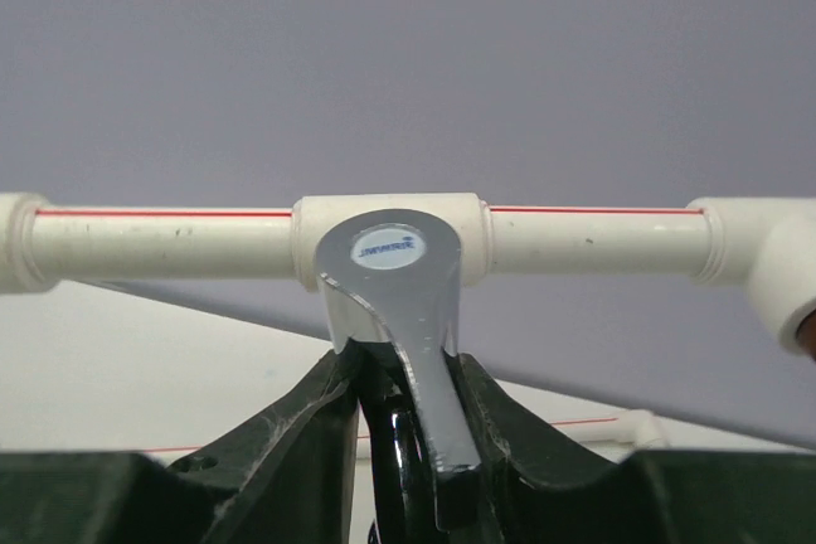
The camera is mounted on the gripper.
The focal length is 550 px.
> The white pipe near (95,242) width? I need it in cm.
Probably around 2.4 cm.
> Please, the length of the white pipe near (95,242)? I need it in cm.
Looks like 8.3 cm.
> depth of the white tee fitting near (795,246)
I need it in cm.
19.2 cm or so.
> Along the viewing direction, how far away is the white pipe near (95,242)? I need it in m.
The camera is 0.183 m from the white pipe near (95,242).
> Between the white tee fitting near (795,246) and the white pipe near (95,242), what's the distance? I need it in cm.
Somewhere around 24.4 cm.
